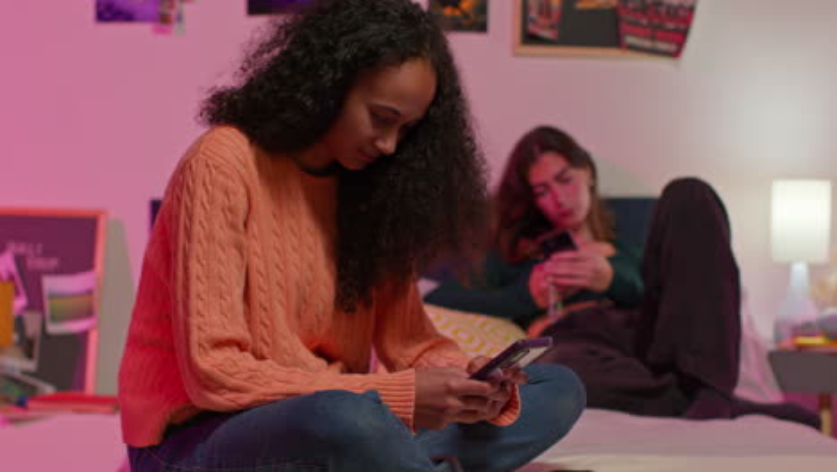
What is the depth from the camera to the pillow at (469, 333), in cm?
279.5
